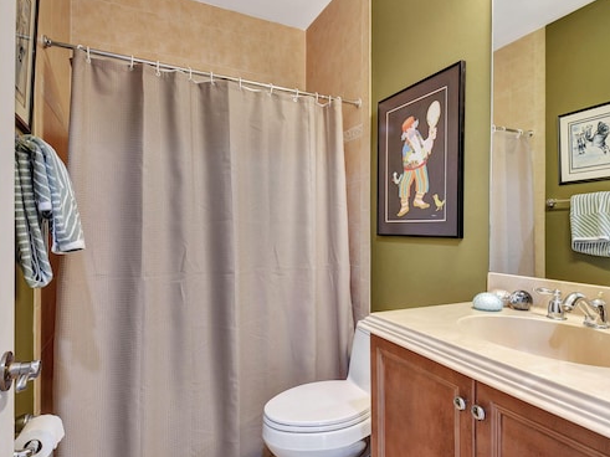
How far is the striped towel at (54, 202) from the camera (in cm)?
95.7
